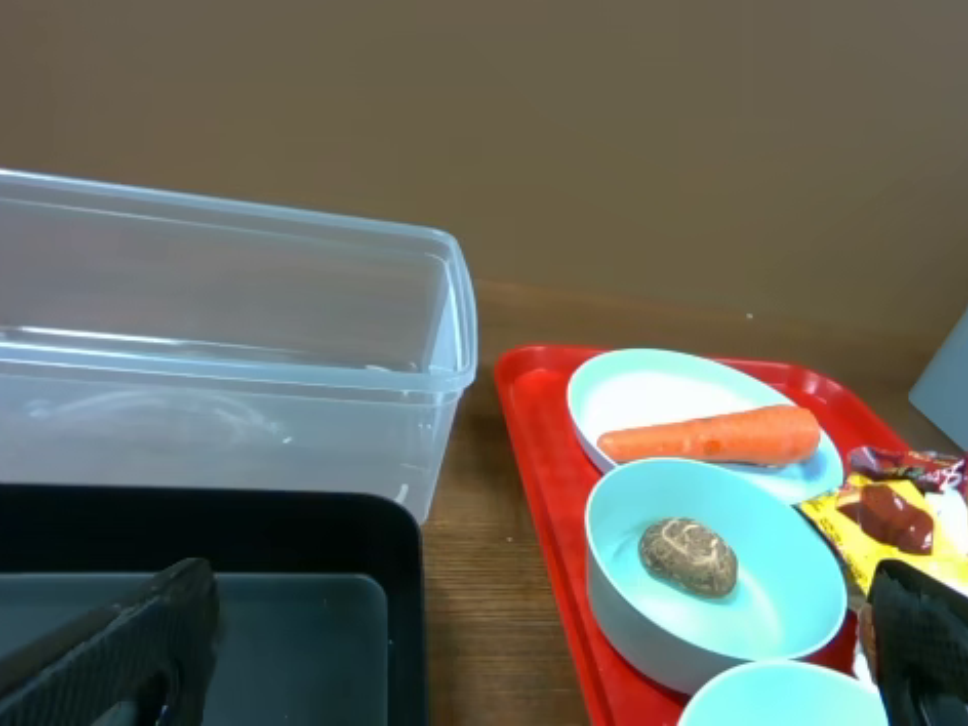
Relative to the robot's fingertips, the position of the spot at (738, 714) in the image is lower.
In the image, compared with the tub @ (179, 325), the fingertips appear lower.
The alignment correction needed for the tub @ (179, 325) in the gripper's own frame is 23 centimetres left and 9 centimetres down.
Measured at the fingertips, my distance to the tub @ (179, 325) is 41 centimetres.
